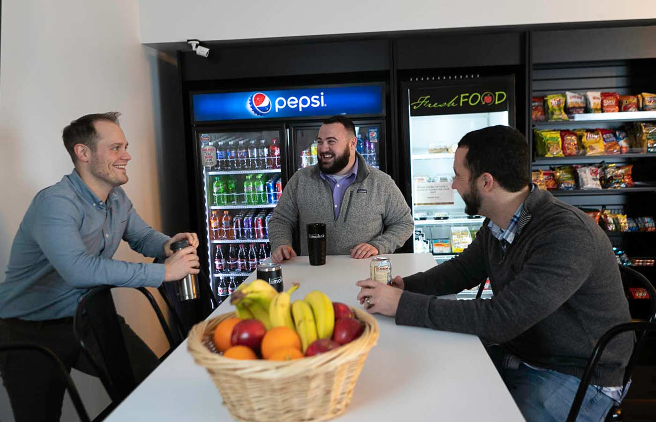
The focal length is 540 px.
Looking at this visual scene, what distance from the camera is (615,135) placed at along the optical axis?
4.32 metres

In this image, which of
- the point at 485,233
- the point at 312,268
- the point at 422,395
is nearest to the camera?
the point at 422,395

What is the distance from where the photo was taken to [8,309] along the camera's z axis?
2271mm

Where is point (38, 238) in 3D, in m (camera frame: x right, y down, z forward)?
(-1.12, 0.11, 2.10)

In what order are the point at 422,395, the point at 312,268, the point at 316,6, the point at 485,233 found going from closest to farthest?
the point at 422,395
the point at 485,233
the point at 312,268
the point at 316,6

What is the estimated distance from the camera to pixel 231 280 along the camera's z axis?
4.59 metres

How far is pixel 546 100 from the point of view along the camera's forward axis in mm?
4254

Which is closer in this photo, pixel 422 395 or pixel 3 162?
pixel 422 395

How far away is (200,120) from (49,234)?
2343mm

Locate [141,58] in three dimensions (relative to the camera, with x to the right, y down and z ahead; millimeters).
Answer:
(-1463, -1195, 4238)

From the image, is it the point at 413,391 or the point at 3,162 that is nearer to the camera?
the point at 413,391

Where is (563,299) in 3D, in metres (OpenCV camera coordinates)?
(0.68, 0.25, 1.56)

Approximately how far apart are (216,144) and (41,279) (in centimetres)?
233

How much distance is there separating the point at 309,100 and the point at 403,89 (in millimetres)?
722

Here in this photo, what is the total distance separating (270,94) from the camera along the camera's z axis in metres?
4.23

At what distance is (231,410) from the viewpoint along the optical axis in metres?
1.09

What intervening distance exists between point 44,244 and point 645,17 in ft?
13.7

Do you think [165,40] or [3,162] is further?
[165,40]

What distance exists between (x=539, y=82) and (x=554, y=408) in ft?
11.5

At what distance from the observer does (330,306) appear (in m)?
1.15

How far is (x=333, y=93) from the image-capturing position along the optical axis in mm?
4176

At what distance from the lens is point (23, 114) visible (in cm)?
279

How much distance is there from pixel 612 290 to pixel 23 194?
271 cm
